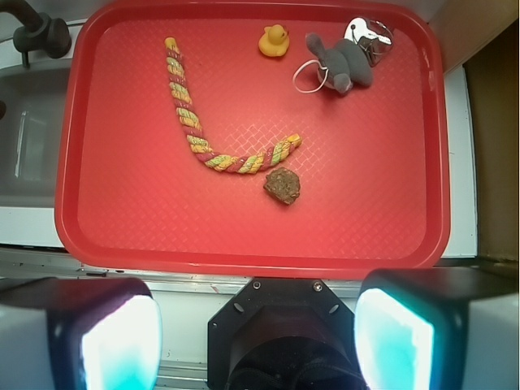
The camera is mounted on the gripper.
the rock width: 36 millimetres
